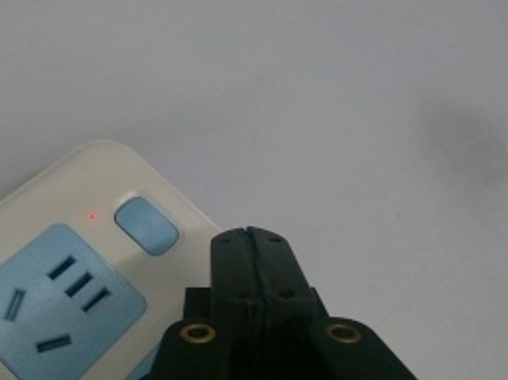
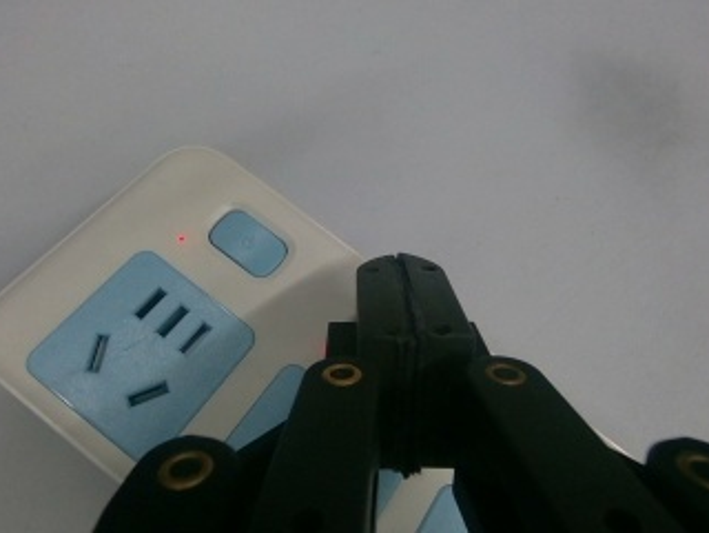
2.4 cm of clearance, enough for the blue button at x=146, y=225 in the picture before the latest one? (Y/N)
Y
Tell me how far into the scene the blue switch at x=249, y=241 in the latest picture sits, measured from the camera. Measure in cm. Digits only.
11.4
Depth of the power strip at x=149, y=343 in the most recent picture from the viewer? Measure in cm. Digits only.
10.1
